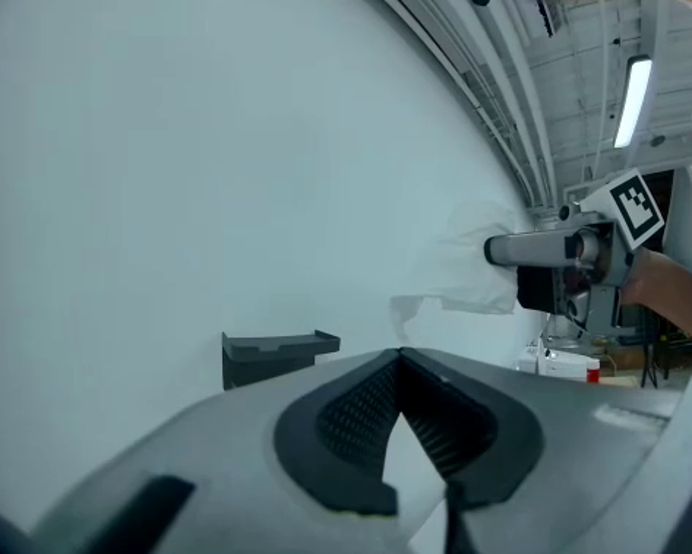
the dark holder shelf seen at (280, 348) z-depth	305 millimetres
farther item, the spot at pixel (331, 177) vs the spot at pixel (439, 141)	the spot at pixel (439, 141)
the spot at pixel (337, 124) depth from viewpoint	494 millimetres
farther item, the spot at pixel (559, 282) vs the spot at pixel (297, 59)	the spot at pixel (297, 59)
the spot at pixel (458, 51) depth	813 millimetres
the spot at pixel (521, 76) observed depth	766 millimetres
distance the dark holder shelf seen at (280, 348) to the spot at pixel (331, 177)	378 millimetres
